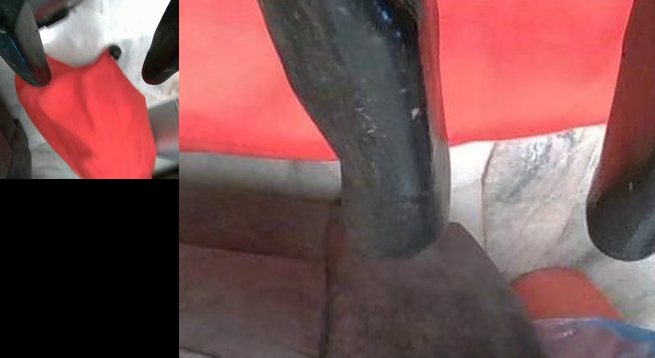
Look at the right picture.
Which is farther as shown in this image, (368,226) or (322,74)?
(368,226)

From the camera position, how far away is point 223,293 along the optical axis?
434 millimetres

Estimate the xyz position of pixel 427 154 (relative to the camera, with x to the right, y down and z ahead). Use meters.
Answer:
(0.001, -0.003, 0.071)

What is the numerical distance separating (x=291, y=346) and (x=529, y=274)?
523 millimetres

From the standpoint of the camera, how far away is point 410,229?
84mm

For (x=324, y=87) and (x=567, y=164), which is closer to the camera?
(x=324, y=87)

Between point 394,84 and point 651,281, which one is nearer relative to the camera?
point 394,84

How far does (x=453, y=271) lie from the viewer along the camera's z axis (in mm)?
579

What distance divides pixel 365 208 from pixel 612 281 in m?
0.892

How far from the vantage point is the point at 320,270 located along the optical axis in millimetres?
506

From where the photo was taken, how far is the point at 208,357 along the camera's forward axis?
1.259 feet

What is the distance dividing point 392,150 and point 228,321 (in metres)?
0.385

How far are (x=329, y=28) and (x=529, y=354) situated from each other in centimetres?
48.6

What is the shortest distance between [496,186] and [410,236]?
698 mm

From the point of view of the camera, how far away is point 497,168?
0.761 metres

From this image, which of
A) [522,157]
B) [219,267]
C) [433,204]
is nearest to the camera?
[433,204]

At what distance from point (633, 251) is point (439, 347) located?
40.7 cm

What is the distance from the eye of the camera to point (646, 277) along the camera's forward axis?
89.0cm

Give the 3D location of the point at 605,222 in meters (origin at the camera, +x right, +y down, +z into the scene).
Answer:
(0.032, 0.007, 0.090)

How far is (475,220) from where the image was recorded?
800 mm

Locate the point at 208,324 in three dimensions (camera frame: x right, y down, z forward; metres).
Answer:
(-0.151, 0.107, 0.405)

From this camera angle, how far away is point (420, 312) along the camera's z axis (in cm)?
50.5

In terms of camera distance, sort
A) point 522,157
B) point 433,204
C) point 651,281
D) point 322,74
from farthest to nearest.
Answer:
point 651,281
point 522,157
point 433,204
point 322,74
